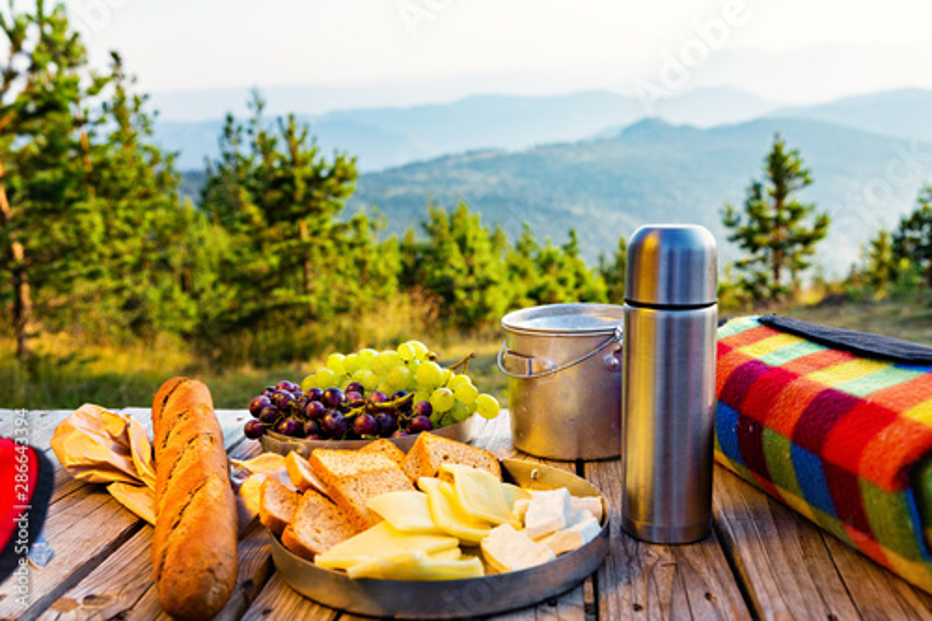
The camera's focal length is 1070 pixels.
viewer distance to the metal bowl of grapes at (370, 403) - 99.6 centimetres
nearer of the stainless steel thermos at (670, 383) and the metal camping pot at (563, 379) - The stainless steel thermos
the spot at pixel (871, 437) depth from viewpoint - 75.9 centimetres
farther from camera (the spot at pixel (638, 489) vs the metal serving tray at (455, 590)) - The spot at pixel (638, 489)
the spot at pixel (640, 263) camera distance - 76.9 centimetres
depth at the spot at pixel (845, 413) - 79.1 centimetres
